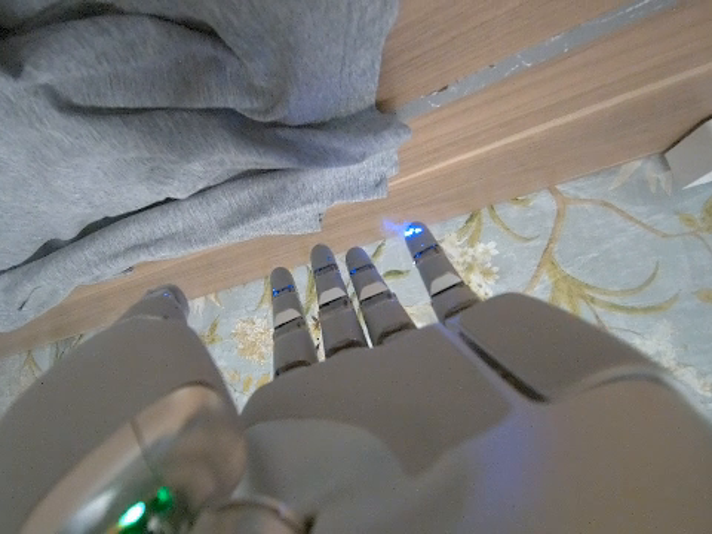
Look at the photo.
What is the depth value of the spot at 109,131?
It's about 0.155 metres away.

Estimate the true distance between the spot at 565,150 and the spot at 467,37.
0.229 metres or so.

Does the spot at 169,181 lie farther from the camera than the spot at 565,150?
no

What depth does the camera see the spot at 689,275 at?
It's about 0.414 metres away.

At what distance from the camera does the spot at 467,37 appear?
0.194 metres or so.

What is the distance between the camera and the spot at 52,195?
Approximately 0.201 metres.

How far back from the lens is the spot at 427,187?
About 0.368 metres.

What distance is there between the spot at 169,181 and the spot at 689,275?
Estimated: 0.529 metres.

